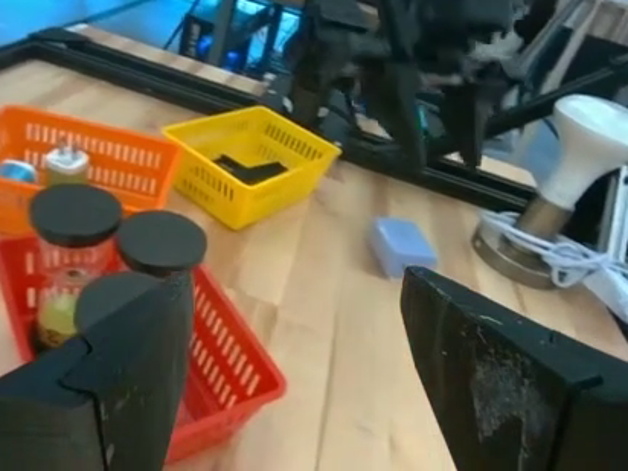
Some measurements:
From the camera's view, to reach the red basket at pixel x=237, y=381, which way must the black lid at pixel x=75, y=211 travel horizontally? Right.
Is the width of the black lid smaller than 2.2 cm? No.
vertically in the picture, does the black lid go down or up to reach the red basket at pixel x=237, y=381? Down.
